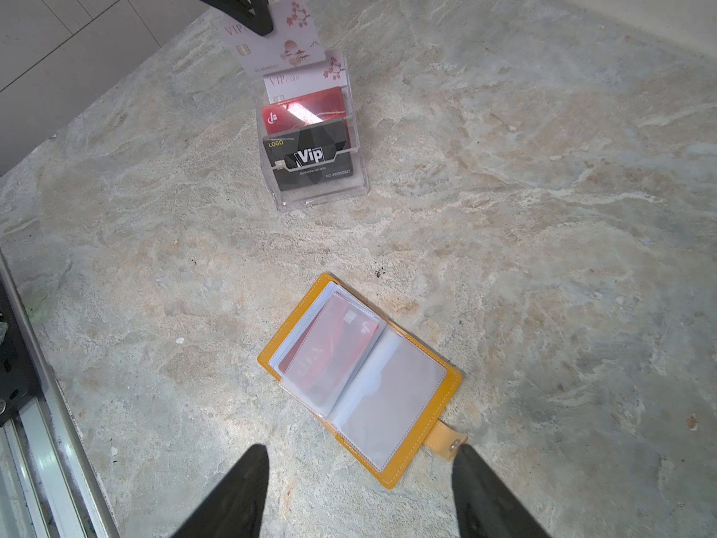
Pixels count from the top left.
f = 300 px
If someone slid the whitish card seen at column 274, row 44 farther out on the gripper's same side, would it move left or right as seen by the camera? Left.
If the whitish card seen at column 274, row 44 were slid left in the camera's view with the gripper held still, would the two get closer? No.
